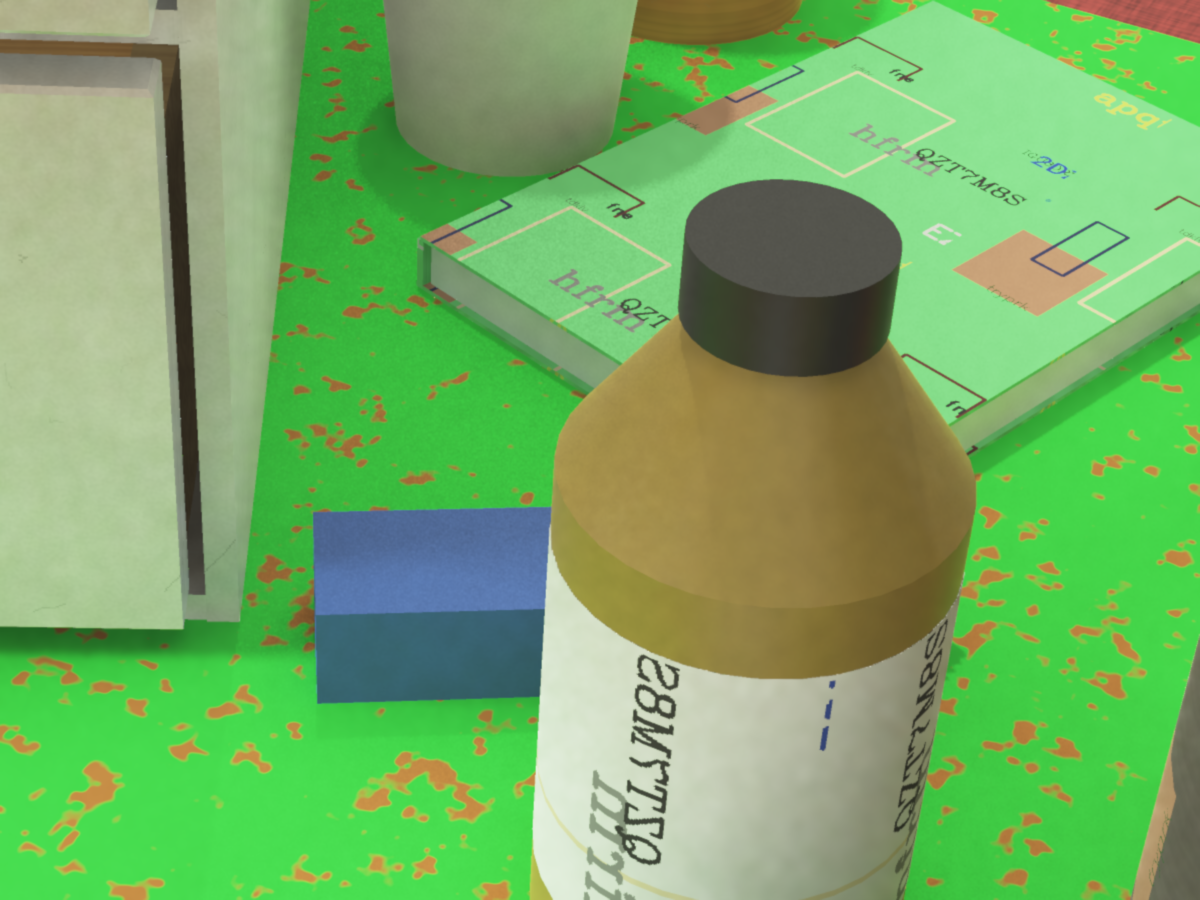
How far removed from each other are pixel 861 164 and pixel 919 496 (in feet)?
0.83

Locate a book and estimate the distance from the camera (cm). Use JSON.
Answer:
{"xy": [918, 128], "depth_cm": 61.8}

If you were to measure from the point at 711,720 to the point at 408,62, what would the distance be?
0.28 meters

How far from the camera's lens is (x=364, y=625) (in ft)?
1.50

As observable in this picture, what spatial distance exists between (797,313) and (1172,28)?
2.25 meters

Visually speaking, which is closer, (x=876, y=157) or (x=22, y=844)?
(x=22, y=844)

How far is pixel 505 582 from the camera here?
0.46 m

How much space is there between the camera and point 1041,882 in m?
0.44

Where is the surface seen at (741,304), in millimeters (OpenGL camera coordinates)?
(19, 19, -344)

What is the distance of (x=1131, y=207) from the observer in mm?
594

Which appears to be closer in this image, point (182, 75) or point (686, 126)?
point (182, 75)

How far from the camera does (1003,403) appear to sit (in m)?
0.54

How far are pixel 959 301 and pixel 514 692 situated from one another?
150mm

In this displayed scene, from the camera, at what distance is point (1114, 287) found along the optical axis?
56.7cm

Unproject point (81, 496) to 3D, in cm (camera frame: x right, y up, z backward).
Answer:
(-9.1, -0.8, -44.9)

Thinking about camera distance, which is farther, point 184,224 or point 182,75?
point 184,224

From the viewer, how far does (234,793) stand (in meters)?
0.45

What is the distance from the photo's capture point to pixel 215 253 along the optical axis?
43.3cm
